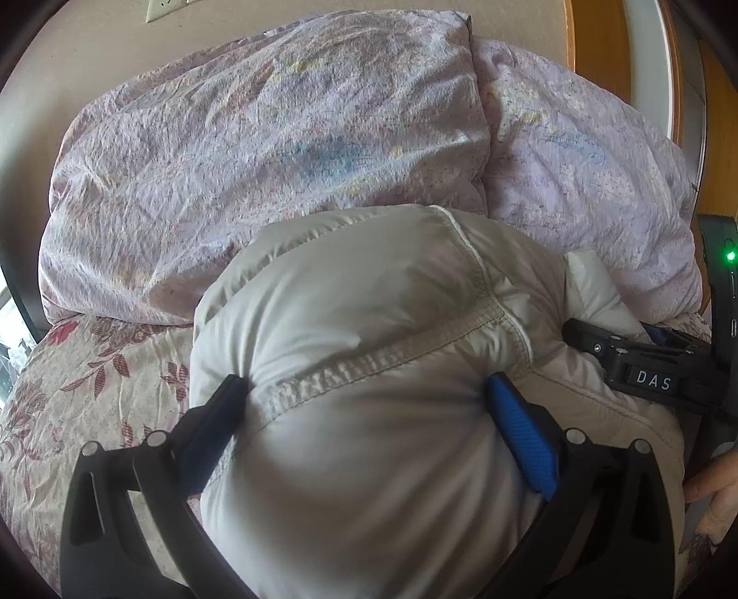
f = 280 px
(1) Could you estimate how far the puffy jacket at (369, 323) is from the camera? Reply in plain English.
Solution: The range from the camera to the puffy jacket at (369, 323) is 96 millimeters.
(2) Estimate the distance between the camera and the lilac pillows at (277, 138). Reply in plain English.
Solution: Measured from the camera, the lilac pillows at (277, 138) are 199 millimeters away.
(3) Distance from the lilac pillows at (277, 138) to the spot at (304, 133)? Reply in plain English.
Solution: The 3D distance between the spot at (304, 133) and the lilac pillows at (277, 138) comes to 24 millimeters.
